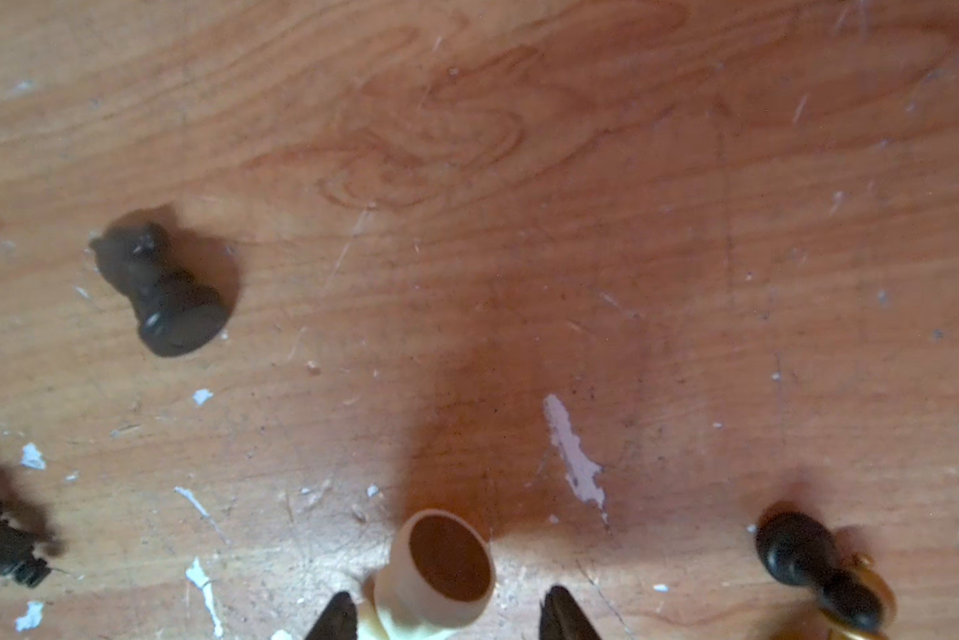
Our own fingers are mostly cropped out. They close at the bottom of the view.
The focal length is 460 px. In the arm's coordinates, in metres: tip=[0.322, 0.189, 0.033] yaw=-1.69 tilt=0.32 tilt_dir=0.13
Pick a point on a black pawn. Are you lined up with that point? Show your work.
Black pawn: at (803, 556)
Going straight down, the gripper lands at: (455, 615)
Error right in the picture ≈ 0.076 m
Error up in the picture ≈ 0.009 m
Picture right, in the arm's axes = (cos(yaw), sin(yaw)) = (cos(-1.69), sin(-1.69)) = (-0.119, -0.993)
Picture up, in the arm's axes = (-sin(yaw), cos(yaw)) = (0.993, -0.119)
Move = error right * picture right + error up * picture up = 0.076 * (-0.119, -0.993) + 0.009 * (0.993, -0.119) = (0.000, -0.077) m
Target = tip + move = (0.322, 0.189) + (0.000, -0.077) = (0.322, 0.112) m
Distance to move = sqrt(0.000^2 + (-0.077)^2) = 0.077 m
Lined up (within 0.02 m)? 0.077 >= 0.02, so no
